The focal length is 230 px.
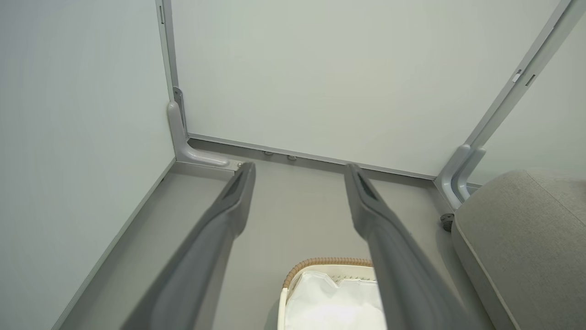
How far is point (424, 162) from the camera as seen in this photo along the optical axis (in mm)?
804

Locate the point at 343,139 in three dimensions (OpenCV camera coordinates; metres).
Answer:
(0.168, -0.060, 0.755)

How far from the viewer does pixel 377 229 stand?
72 mm

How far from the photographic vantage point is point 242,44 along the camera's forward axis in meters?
0.586

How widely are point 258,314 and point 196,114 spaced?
0.582 m

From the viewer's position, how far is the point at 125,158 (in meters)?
0.433

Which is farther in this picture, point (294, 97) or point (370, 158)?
point (370, 158)

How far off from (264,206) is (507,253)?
597mm

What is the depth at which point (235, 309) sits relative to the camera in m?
0.458

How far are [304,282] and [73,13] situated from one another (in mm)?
540

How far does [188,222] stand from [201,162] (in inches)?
6.90

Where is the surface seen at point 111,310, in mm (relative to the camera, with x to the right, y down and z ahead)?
(-357, 302, 411)

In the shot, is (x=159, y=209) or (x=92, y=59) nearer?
(x=92, y=59)

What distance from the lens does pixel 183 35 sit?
57.7 centimetres

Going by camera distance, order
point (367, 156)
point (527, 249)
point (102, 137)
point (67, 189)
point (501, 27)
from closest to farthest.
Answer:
point (67, 189), point (102, 137), point (527, 249), point (501, 27), point (367, 156)

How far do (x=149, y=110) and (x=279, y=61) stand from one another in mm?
347

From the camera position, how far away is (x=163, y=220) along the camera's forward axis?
58.2 centimetres

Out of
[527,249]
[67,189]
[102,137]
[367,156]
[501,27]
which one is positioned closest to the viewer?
[67,189]

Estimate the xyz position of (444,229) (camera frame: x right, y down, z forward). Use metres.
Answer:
(0.508, 0.244, 0.737)

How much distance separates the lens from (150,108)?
488 mm

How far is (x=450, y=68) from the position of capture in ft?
1.992

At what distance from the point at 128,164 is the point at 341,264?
0.471 meters

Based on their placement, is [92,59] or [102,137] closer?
[92,59]
